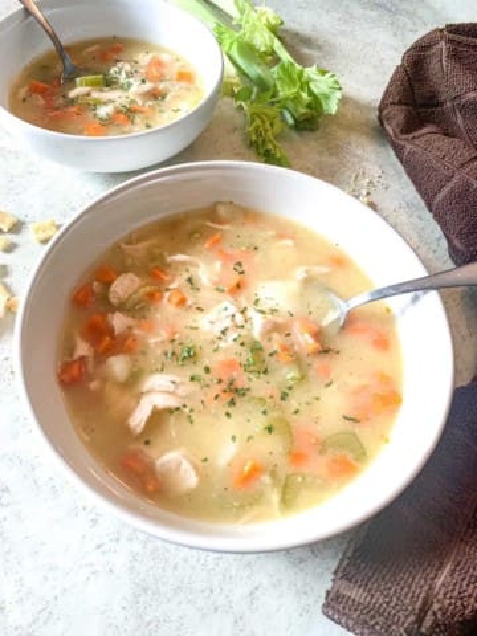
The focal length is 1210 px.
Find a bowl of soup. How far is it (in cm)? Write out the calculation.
Pixel: (233, 357)
Edge pixels: (27, 293), (444, 420)
Apparent size = sqrt((444 - 27)**2 + (420 - 293)**2) = 436 px
Actual size ~ 18.3 cm
Distance from the camera = focal length * actual size / apparent size = 1210 * 18.3 / 436 = 50.8 cm
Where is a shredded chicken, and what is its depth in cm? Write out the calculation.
Pixel: (157, 398)
Edge pixels: (129, 425), (179, 378)
Apparent size = sqrt((179 - 129)**2 + (425 - 378)**2) = 69 px
Actual size ~ 2.8 cm
Distance from the camera = focal length * actual size / apparent size = 1210 * 2.8 / 69 = 49.1 cm
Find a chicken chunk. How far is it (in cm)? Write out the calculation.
Pixel: (150, 407)
Edge pixels: (127, 424), (174, 394)
Apparent size = sqrt((174 - 127)**2 + (424 - 394)**2) = 56 px
Actual size ~ 2.2 cm
Distance from the camera = focal length * actual size / apparent size = 1210 * 2.2 / 56 = 47.5 cm
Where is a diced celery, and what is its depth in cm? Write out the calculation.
Pixel: (345, 444)
Edge pixels: (325, 439), (365, 449)
Apparent size = sqrt((365 - 325)**2 + (449 - 439)**2) = 41 px
Actual size ~ 1.7 cm
Distance from the camera = focal length * actual size / apparent size = 1210 * 1.7 / 41 = 50.2 cm
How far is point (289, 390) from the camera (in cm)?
50.1
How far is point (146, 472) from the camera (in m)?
0.472
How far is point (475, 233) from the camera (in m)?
0.562
